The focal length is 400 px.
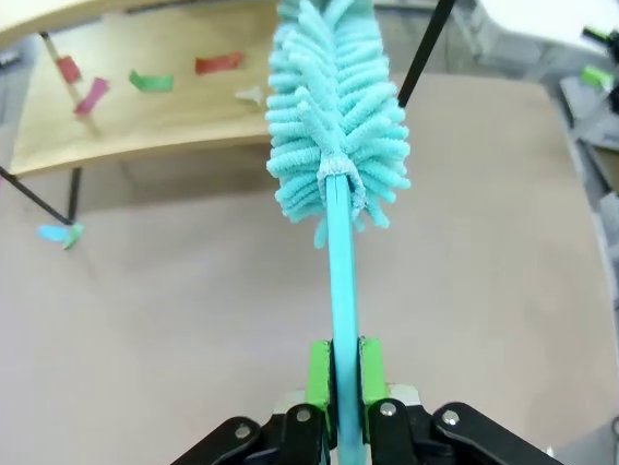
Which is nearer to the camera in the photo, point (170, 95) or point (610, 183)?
point (170, 95)

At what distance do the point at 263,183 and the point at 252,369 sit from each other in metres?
0.24

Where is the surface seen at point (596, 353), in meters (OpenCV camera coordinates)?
(0.441, 0.181, 0.476)

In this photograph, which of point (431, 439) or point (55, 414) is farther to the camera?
point (55, 414)

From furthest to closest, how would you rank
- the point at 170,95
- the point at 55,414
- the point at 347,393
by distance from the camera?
1. the point at 55,414
2. the point at 170,95
3. the point at 347,393

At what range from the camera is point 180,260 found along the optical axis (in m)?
0.48

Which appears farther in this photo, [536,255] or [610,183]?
[610,183]

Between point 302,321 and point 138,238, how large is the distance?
0.24 metres

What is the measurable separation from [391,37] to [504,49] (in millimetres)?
634

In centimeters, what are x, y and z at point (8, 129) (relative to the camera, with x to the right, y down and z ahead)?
(-51.1, -18.1, 51.9)

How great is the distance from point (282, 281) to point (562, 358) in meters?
0.42

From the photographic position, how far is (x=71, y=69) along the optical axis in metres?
0.37

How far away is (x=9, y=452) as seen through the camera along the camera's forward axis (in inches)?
14.61

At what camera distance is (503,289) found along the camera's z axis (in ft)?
1.62

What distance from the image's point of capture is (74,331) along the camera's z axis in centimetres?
43.7

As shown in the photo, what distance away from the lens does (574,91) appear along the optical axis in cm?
162.5

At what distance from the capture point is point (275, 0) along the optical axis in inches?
16.28

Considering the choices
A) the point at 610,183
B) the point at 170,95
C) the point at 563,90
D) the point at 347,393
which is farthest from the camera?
the point at 563,90

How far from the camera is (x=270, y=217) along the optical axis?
50.2 centimetres

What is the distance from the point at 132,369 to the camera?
1.412 feet

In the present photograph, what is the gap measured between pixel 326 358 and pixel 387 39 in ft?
6.18

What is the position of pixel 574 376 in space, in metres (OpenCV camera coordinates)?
(0.390, 0.207, 0.464)

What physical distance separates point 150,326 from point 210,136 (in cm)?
24.7
